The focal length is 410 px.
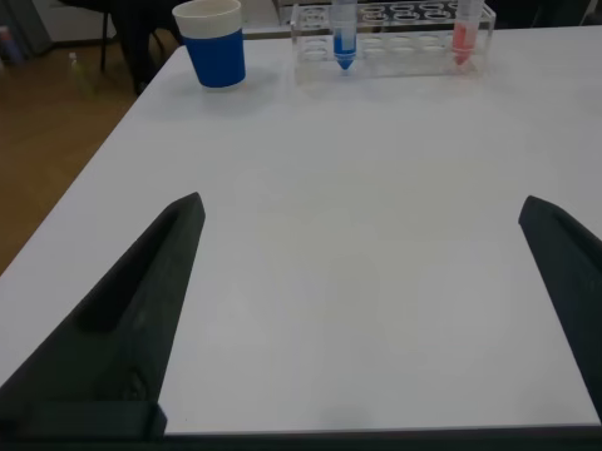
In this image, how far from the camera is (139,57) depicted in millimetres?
2045

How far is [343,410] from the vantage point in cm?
21.3

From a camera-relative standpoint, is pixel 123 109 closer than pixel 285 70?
No

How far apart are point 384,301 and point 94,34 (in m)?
3.36

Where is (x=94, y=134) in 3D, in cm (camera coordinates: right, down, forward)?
(-95.9, -42.6, 196.0)

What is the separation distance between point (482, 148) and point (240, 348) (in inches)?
11.36

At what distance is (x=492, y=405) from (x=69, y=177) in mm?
1854

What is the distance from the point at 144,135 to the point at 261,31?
177.2cm

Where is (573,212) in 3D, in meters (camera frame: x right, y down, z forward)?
(0.216, -0.010, 0.303)

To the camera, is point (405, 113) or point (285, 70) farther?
point (285, 70)

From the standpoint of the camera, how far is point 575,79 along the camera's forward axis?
468 millimetres

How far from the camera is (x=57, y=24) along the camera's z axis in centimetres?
287.1

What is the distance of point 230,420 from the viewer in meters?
0.22

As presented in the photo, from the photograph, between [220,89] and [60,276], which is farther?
[220,89]

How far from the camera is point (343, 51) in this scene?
491 millimetres

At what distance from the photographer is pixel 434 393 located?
21.4 cm

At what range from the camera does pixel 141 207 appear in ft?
1.17

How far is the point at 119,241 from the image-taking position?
0.33 metres

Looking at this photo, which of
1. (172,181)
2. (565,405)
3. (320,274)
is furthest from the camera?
(172,181)

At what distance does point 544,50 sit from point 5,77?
3036 millimetres

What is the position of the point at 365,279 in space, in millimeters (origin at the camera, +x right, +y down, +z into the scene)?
(45, 37, 275)

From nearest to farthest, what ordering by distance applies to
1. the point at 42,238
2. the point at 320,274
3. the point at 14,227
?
the point at 320,274
the point at 42,238
the point at 14,227

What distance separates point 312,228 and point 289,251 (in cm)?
2.9
